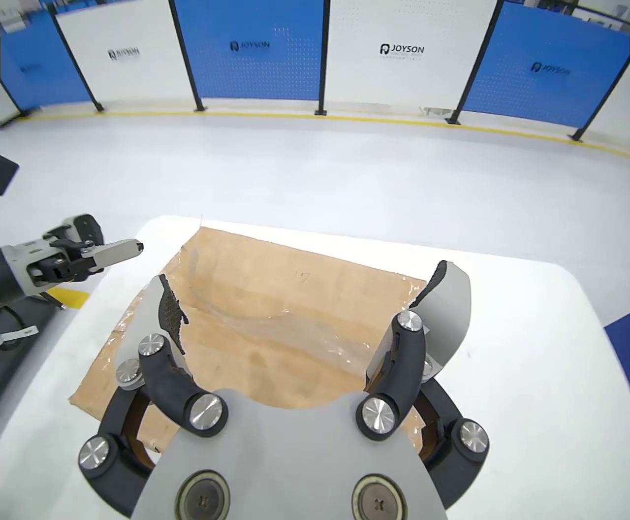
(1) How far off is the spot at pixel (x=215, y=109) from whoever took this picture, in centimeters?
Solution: 273.8 cm.
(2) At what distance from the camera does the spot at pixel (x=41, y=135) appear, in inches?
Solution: 98.7 in.
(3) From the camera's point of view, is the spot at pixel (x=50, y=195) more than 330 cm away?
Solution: No.
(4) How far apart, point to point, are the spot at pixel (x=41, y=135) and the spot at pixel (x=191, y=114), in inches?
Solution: 66.7 in.
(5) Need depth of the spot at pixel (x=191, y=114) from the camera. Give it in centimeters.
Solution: 268.2 cm.
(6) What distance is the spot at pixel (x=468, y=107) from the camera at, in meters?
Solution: 2.358 m.
